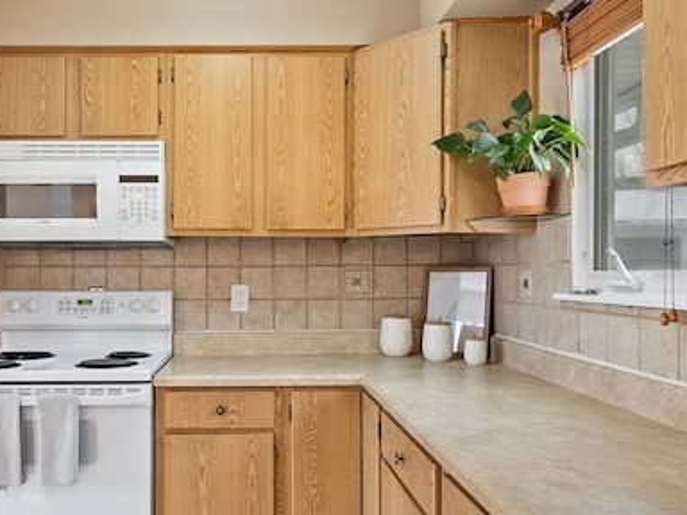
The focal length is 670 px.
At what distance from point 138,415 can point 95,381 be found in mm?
195

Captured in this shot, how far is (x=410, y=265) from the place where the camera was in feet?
10.2

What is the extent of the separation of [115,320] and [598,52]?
211cm

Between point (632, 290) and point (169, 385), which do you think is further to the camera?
point (169, 385)

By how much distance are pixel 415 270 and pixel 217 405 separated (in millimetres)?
1179

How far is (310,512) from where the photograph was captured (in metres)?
2.40

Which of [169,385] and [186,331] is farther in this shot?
[186,331]

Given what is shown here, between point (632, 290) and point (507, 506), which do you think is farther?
point (632, 290)

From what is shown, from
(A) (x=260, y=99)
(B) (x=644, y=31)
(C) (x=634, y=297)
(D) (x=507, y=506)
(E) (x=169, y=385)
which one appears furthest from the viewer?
(A) (x=260, y=99)

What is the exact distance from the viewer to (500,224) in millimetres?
2506

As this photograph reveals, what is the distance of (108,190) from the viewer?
2607 mm

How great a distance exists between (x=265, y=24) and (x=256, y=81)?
0.24 metres

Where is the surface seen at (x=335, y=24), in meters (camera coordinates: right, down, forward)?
(-0.04, -0.97, 2.83)

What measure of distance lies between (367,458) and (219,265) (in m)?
1.14

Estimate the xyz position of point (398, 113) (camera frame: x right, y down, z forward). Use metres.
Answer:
(0.20, -0.56, 2.68)

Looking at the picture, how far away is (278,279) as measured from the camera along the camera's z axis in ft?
9.88

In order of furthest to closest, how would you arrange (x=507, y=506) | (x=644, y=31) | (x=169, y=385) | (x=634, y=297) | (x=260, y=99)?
1. (x=260, y=99)
2. (x=169, y=385)
3. (x=634, y=297)
4. (x=644, y=31)
5. (x=507, y=506)

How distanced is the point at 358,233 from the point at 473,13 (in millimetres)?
923

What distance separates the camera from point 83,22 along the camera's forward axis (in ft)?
8.80

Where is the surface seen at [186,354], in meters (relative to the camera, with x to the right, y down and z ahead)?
(-0.70, 0.44, 2.91)

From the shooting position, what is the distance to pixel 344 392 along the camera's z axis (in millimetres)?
2435

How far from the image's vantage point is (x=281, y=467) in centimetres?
240

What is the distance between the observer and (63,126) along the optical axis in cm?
267
